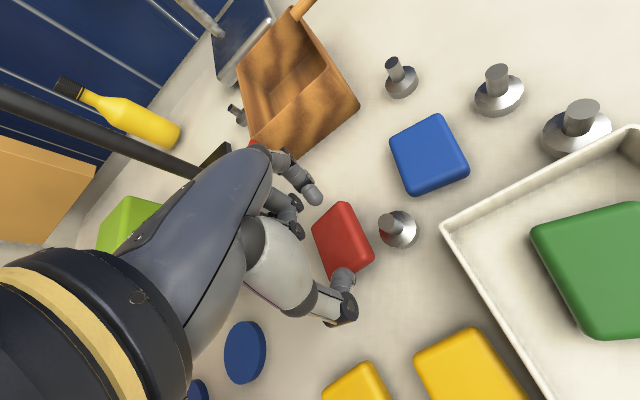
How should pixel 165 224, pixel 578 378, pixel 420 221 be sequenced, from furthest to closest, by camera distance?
pixel 420 221 → pixel 578 378 → pixel 165 224

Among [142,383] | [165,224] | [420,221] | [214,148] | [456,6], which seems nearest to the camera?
[142,383]

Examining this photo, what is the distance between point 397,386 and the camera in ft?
0.54

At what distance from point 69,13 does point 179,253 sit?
2.670 feet

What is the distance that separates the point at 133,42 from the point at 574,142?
0.85 meters

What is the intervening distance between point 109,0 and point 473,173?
80.1 cm

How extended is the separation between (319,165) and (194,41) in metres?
0.64

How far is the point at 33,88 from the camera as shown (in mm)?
639

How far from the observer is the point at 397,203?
0.20 metres

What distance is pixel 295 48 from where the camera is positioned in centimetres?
32.0

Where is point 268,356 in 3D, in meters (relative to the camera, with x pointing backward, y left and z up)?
(-0.228, 0.047, -0.142)

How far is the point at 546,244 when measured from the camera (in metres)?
0.13

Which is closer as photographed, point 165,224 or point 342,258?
point 165,224

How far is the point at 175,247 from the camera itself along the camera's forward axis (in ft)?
0.25

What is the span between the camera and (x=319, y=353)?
0.659 feet

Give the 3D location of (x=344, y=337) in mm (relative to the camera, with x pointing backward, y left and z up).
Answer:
(-193, -19, -105)

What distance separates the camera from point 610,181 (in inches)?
5.23

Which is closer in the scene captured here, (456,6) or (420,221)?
(420,221)

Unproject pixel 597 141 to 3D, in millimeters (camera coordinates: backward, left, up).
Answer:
(-124, -136, 29)

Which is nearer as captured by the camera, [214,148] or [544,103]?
[544,103]

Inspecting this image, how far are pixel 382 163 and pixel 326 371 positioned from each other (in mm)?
173

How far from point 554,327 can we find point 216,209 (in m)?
0.17

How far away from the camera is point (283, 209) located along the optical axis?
173mm
